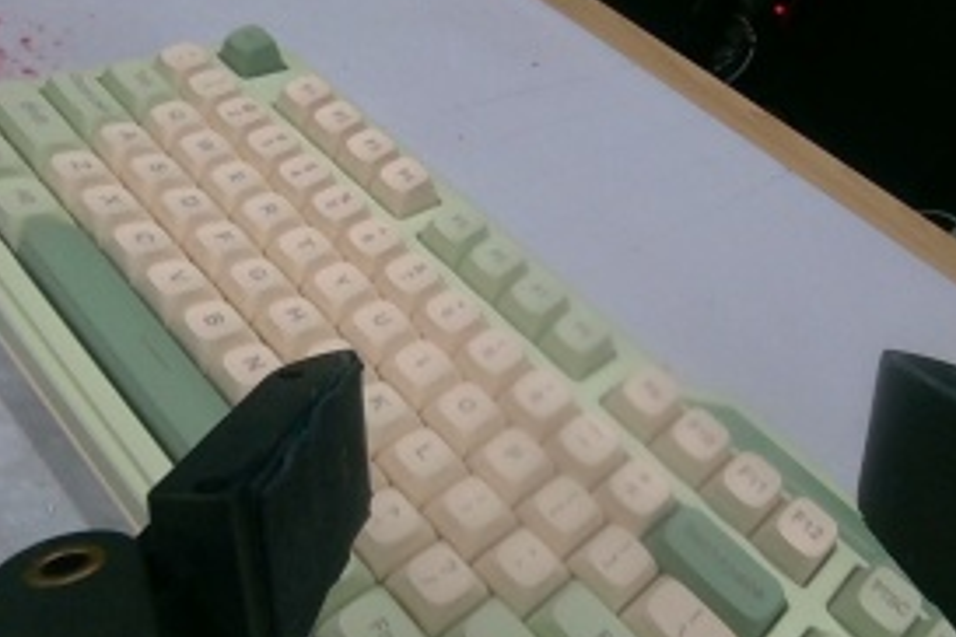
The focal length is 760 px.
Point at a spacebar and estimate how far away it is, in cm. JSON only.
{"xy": [173, 397], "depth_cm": 18.7}
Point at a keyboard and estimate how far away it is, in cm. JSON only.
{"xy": [625, 621], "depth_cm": 18.3}
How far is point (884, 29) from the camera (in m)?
1.545
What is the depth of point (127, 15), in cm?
34.7
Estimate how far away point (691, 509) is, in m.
0.199
